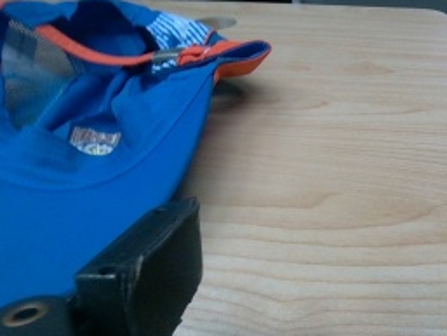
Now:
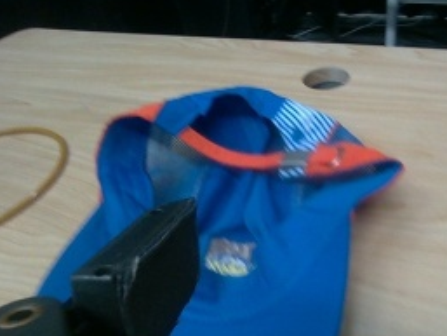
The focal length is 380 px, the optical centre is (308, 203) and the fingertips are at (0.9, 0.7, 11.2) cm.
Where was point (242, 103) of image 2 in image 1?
[114, 14]
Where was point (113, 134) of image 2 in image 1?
out of view
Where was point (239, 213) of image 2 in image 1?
[107, 107]
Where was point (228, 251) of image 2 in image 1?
[94, 140]
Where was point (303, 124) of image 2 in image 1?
[179, 31]
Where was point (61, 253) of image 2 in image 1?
out of view
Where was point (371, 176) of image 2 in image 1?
[239, 57]
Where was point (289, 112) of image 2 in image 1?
[165, 21]
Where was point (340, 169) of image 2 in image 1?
[209, 56]
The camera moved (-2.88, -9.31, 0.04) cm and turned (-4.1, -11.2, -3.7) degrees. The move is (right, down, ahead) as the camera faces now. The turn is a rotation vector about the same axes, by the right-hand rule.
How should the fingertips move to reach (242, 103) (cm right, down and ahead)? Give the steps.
Match in image 1: (114, 14)
Lens distortion: small
With the camera's turn undone = (114, 14) rotated by (4.1, 11.2, 3.7) degrees = (207, -15)
Disparity in y = -15 - 103 = -118 px
Pixels from centre = -15 - 203 = -218 px
Depth = (focal length * move down - pixels from centre * move ahead) / disparity = (380 * (-9.31) - (-218) * 0.04) / (-118) = (-3537.8 - (-8.72)) / (-118) = -3529.08 / (-118) = 29.9 cm
Right of the camera = (x - centre x) * depth / focal length = (242 - 308) * 29.9 / 380 = -5.2 cm
Down from the camera = (y - centre y) * depth / focal length = (103 - 203) * 29.9 / 380 = -7.9 cm
From the fingertips = (right, down, depth) - fingertips = (-5.2, -7.9, 29.9) - (0.9, 0.7, 11.2) = (-6.1, -8.6, 18.7) cm
Would closing now pinch that exact spot? no
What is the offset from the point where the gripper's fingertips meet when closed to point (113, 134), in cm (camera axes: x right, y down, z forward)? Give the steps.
Match in image 1: out of view, so can't triangulate
Depth: about 26.1 cm
Right of the camera = (x - centre x) * depth / focal length = (113 - 308) * 26.1 / 380 = -13.4 cm
Down from the camera = (y - centre y) * depth / focal length = (134 - 203) * 26.1 / 380 = -4.7 cm
From the fingertips = (right, down, depth) - fingertips = (-13.4, -4.7, 26.1) - (0.9, 0.7, 11.2) = (-14.3, -5.4, 14.9) cm
Would closing now pinch that exact spot? no
